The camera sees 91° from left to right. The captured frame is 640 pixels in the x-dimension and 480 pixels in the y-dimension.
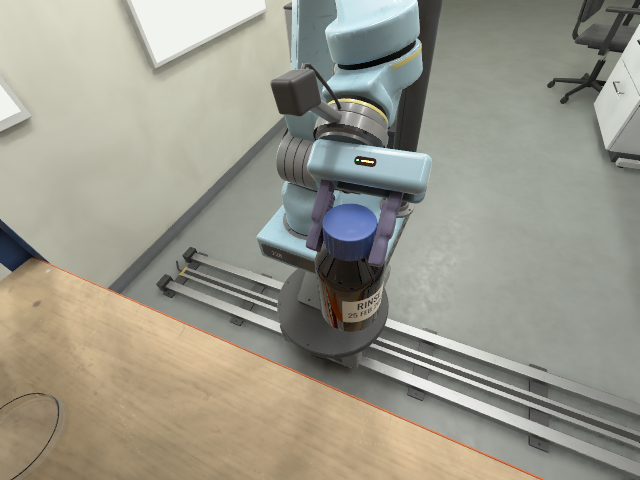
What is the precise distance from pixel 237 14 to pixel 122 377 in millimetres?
2109

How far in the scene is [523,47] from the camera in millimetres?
3571

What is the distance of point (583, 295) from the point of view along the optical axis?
144.8cm

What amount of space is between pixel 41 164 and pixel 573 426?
2.158 m

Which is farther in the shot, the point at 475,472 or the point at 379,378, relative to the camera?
the point at 379,378

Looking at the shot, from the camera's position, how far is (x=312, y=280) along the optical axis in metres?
1.287

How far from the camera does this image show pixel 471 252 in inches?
65.35

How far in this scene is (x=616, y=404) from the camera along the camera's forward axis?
1.112 metres

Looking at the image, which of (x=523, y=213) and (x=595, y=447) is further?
(x=523, y=213)

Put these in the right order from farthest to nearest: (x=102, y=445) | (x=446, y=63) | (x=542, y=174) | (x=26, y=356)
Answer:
(x=446, y=63) > (x=542, y=174) > (x=26, y=356) > (x=102, y=445)

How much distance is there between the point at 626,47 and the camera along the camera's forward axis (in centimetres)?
214.6

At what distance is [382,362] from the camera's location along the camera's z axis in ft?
4.288

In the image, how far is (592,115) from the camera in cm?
249.0

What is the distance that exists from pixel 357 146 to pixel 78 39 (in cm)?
148.5

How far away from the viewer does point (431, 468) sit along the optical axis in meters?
0.300

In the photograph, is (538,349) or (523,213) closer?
(538,349)

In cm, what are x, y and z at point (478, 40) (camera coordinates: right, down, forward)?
(192.5, -242.3, 383.0)

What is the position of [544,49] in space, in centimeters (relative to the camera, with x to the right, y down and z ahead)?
(248.3, -210.7, 348.7)

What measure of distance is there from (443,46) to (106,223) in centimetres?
405.4

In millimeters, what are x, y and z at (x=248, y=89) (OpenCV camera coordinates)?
(-493, -1037, 2173)

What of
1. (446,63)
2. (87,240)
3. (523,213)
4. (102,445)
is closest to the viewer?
(102,445)

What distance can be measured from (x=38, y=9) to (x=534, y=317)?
87.81 inches

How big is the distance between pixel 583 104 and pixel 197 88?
9.871 ft
